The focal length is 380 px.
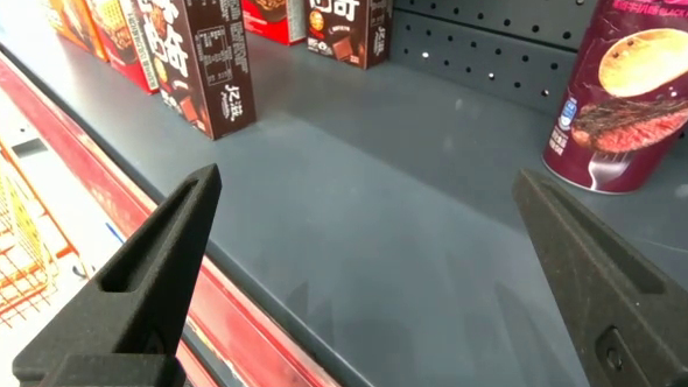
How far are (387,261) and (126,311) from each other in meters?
0.184

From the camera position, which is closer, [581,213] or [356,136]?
[581,213]

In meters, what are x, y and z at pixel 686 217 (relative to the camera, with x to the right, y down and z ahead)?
(0.248, 0.017, 0.274)

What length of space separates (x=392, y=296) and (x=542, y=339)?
8.1cm

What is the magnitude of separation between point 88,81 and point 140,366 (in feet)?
1.538

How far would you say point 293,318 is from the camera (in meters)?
0.208

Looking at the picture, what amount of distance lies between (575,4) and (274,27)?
1.110 ft

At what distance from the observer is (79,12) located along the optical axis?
17.38 inches

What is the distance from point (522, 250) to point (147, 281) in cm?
22.9

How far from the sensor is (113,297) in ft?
0.238

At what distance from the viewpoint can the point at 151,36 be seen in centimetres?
32.7

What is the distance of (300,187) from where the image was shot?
11.43 inches

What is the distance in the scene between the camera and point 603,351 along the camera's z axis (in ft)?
0.265

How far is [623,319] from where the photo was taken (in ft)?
0.244

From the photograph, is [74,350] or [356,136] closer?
[74,350]

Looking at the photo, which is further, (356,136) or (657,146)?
(356,136)

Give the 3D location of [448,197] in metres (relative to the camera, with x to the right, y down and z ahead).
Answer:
(0.078, 0.003, 0.283)

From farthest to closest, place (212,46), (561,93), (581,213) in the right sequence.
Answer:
(561,93)
(212,46)
(581,213)

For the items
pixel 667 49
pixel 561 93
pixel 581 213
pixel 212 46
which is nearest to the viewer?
pixel 581 213

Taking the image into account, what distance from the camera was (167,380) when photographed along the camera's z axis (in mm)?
61

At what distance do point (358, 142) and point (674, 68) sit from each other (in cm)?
21.5

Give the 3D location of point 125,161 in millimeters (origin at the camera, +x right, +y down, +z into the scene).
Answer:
(-183, -27, 318)

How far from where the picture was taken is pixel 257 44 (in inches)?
19.44
